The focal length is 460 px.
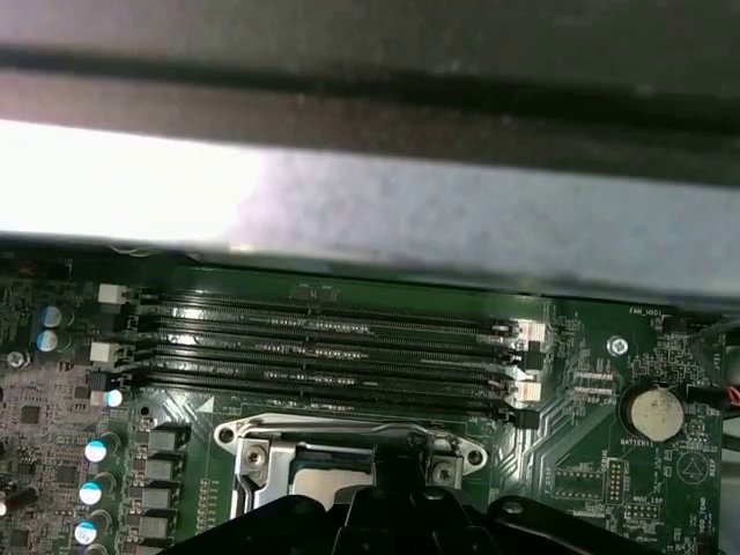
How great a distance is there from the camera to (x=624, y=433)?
17.6 centimetres

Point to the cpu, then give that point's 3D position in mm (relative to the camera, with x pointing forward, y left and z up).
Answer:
(330, 479), at (166, 14, -71)

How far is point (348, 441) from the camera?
0.171 m

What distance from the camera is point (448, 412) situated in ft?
0.569

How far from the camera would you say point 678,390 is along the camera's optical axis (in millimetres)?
177

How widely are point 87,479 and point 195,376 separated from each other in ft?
0.184

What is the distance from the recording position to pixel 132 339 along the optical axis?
166 mm

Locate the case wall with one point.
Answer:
(348,197)

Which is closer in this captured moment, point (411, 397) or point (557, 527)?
point (557, 527)

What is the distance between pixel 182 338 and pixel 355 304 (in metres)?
0.067

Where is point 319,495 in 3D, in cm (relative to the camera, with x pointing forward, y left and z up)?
(16.5, 1.8, -7.7)

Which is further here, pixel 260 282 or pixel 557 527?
pixel 260 282

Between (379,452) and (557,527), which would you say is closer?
(557,527)

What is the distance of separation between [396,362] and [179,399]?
8.4 cm

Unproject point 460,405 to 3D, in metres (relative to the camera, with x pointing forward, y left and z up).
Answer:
(0.174, -0.035, -0.046)

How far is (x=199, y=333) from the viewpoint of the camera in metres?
0.174

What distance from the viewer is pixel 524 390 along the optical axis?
0.159 m

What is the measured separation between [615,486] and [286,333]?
0.459 feet

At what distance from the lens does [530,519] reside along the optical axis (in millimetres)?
103
